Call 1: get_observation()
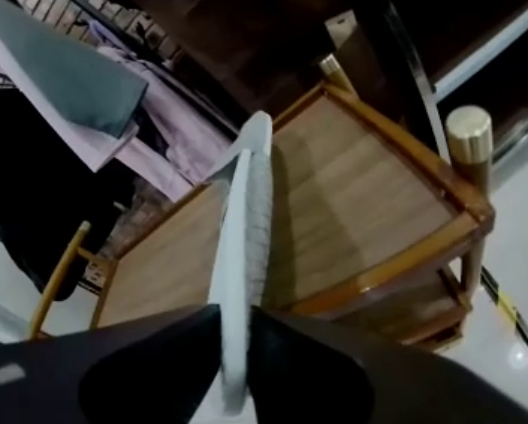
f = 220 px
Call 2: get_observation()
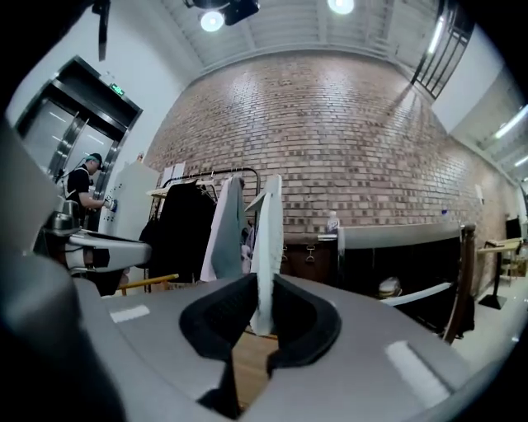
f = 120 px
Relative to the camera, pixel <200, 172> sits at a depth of 1.250 metres.
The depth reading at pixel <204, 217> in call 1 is 0.349 metres.
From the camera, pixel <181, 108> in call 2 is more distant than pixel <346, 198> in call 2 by 1.003 metres.
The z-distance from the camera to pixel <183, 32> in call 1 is 0.301 metres.
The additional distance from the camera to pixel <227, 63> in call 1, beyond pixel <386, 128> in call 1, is 0.162 metres.
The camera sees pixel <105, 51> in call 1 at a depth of 0.327 metres.
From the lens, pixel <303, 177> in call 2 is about 0.986 metres away.
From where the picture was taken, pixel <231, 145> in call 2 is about 1.237 metres away.
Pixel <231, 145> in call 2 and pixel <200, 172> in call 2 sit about 0.448 metres from each other.
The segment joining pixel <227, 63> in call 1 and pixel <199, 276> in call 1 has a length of 0.347 metres.
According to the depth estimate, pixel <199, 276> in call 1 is 0.274 metres from the camera.
